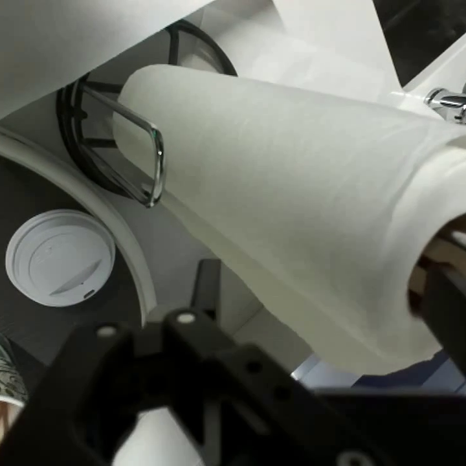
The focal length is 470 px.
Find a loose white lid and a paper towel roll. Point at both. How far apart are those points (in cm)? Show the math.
Loose white lid: at (61, 257), depth ≈ 40.9 cm
Paper towel roll: at (309, 174), depth ≈ 19.5 cm
Difference across the image ≈ 18.6 cm
Depth difference = 40.9 − 19.5 = 21.4 cm
Distance = √(difference across the image² + depth difference²) = √(18.6² + 21.4²) = 28.4 cm
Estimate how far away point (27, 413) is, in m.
0.09
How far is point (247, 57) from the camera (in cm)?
45.7
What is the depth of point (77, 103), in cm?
38.3
